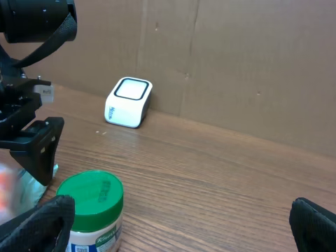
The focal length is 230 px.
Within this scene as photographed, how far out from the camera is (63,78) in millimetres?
760

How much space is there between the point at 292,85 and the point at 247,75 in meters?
0.110

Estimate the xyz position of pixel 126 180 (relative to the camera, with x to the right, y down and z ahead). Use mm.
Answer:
(-69, 92, 384)

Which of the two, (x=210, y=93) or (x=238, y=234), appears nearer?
(x=238, y=234)

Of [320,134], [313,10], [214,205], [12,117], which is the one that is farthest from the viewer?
[320,134]

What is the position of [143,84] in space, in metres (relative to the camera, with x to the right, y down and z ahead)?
(-0.061, -0.108, 0.593)

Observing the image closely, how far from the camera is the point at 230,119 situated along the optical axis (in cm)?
61.8

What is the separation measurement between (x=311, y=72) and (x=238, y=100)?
18.1 cm

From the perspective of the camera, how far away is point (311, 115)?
544 mm

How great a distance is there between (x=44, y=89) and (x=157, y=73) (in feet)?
1.260

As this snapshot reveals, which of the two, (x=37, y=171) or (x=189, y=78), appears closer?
(x=37, y=171)

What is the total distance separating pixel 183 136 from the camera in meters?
0.551

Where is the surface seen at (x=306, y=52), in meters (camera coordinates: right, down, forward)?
(0.320, -0.171, 0.501)

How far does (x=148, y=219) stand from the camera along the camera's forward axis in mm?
318

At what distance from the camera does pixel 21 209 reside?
293 mm

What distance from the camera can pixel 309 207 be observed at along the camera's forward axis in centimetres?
7.8

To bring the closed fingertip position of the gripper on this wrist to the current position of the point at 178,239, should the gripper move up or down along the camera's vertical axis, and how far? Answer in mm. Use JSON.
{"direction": "down", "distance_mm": 113}

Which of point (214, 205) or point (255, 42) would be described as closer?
point (214, 205)

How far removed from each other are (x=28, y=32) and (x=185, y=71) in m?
0.437

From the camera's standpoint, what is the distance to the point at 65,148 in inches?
17.53

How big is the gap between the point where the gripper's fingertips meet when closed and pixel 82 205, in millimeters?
158

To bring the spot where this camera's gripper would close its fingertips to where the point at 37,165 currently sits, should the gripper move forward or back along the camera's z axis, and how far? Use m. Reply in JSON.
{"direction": "forward", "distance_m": 0.147}

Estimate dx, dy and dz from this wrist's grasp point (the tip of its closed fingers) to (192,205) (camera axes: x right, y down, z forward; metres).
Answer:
(0.032, 0.090, 0.256)

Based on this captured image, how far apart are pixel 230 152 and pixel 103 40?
47.3cm

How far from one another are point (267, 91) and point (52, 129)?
49.5 cm

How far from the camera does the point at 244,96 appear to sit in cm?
58.3

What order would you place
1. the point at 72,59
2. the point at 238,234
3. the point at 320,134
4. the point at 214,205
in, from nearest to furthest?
the point at 238,234
the point at 214,205
the point at 320,134
the point at 72,59
